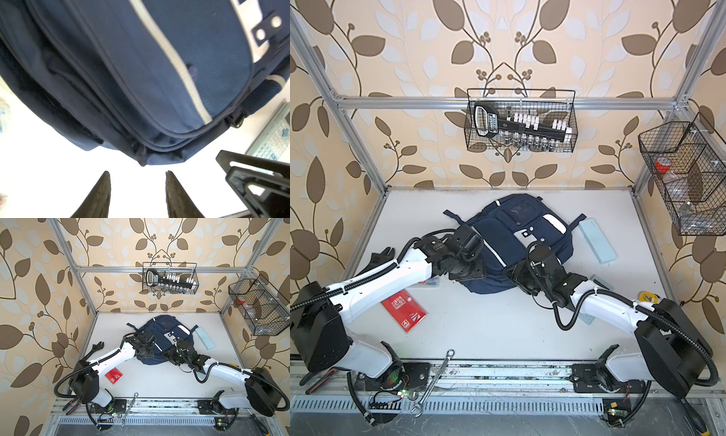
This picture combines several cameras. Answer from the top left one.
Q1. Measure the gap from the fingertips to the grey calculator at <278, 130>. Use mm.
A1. 382

